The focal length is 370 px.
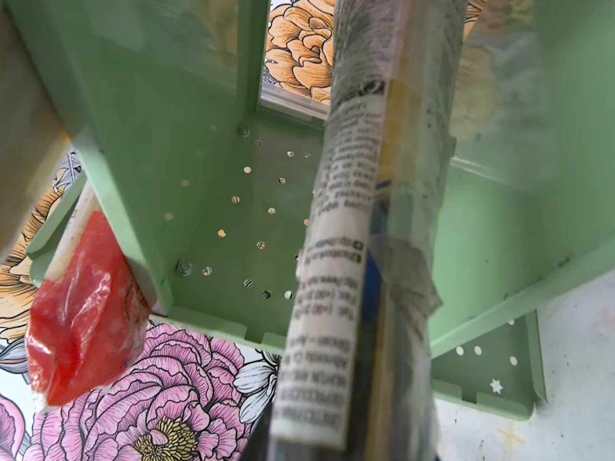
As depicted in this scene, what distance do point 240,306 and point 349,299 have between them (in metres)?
0.198

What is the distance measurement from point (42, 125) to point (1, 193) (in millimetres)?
19

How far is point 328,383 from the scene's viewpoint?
69 mm

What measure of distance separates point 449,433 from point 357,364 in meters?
0.366

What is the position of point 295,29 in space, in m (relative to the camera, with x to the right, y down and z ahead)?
(-0.017, -0.308, 0.597)

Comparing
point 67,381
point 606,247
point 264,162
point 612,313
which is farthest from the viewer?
point 264,162

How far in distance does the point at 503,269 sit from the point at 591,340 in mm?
157

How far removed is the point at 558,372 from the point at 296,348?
0.262m

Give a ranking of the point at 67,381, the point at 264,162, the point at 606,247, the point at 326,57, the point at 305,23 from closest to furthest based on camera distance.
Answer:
the point at 606,247 → the point at 67,381 → the point at 264,162 → the point at 305,23 → the point at 326,57

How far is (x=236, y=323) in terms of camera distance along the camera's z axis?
25.0cm

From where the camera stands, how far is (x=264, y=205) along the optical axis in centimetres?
30.4

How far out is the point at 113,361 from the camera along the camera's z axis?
0.183 m

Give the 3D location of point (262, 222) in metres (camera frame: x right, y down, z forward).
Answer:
(-0.034, -0.006, 0.297)

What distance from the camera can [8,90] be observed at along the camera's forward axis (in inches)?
3.39

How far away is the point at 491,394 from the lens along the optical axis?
26.1cm

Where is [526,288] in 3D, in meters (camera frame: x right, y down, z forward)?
(0.074, 0.018, 0.121)

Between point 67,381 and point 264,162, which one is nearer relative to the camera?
point 67,381

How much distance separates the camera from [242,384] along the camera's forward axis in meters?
0.628

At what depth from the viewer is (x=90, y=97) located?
10.0 cm

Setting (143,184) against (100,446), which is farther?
(100,446)

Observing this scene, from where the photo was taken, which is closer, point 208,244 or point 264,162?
point 208,244

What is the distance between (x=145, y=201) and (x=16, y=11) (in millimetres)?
82

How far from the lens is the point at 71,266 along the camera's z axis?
0.175 metres
